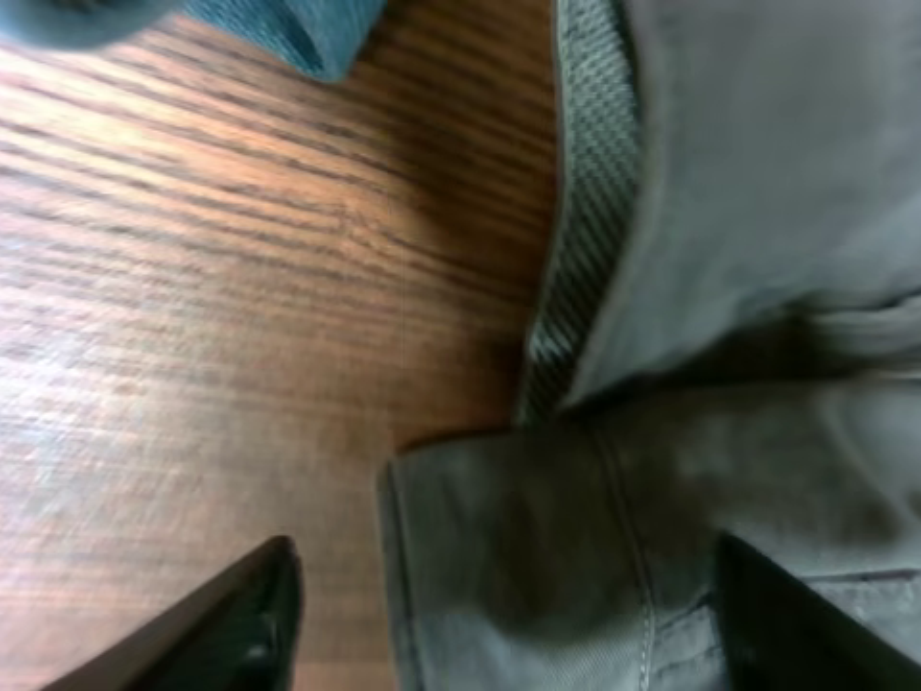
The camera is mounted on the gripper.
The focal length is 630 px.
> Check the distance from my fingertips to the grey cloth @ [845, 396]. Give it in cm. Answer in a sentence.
I estimate 7.5 cm.
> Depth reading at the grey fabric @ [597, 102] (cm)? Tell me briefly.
Around 9.1 cm.
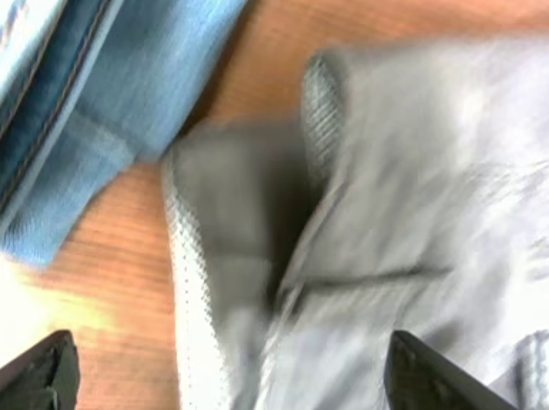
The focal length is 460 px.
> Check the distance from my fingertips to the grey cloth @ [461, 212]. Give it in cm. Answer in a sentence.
I estimate 9.3 cm.
